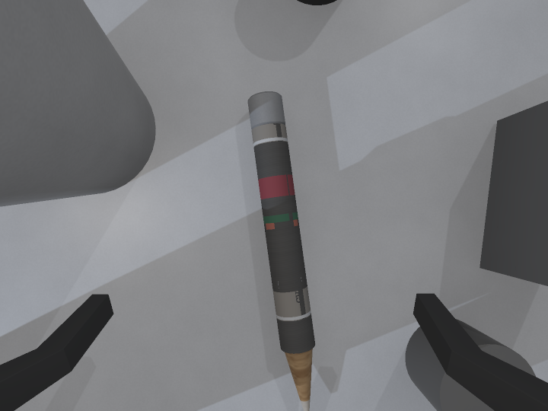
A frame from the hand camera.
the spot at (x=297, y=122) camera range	155 millimeters
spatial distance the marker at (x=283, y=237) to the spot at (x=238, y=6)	117 millimeters
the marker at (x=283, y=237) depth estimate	137 millimeters
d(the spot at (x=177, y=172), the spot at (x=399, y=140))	111 millimeters
